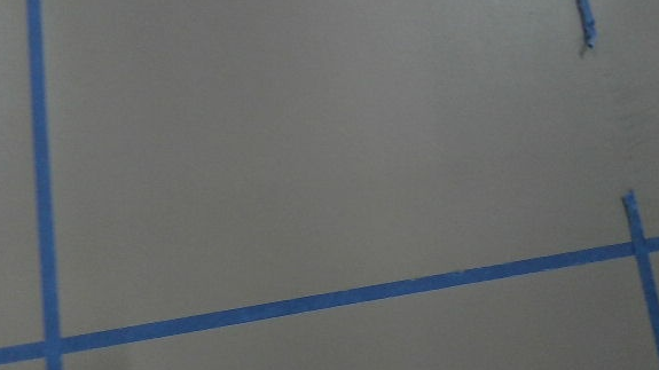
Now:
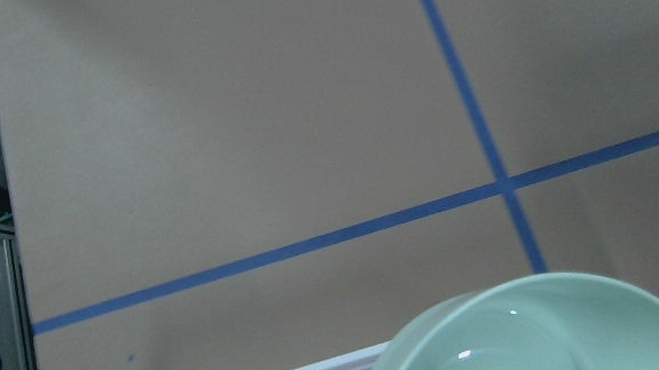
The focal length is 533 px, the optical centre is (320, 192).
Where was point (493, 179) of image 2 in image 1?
[42, 337]
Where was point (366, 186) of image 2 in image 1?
out of view
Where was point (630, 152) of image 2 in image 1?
[198, 331]
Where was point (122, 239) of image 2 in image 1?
out of view
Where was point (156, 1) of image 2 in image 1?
out of view
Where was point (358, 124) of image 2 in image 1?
out of view
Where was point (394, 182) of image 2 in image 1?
out of view
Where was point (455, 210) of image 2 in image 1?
out of view
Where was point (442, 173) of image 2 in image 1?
out of view
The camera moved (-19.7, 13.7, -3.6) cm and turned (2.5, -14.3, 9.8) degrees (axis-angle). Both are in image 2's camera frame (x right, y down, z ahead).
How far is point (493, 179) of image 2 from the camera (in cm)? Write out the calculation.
Match in image 1: (42, 337)
Lens distortion: small
Without the rotation = (42, 337) rotated by (-2.5, 14.3, -9.8) degrees = (219, 380)
Shift in x = 219 - 493 = -274 px
Pixels from centre = 219 - 320 = -101 px
Depth = (focal length * move right - pixels from centre * move ahead) / shift = (533 * (-19.7) - (-101) * (-3.6)) / (-274) = (-10500.1 - 363.6) / (-274) = -10863.7 / (-274) = 39.6 cm
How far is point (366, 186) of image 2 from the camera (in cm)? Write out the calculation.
Match in image 1: out of view, so can't triangulate
Depth ≈ 41.1 cm
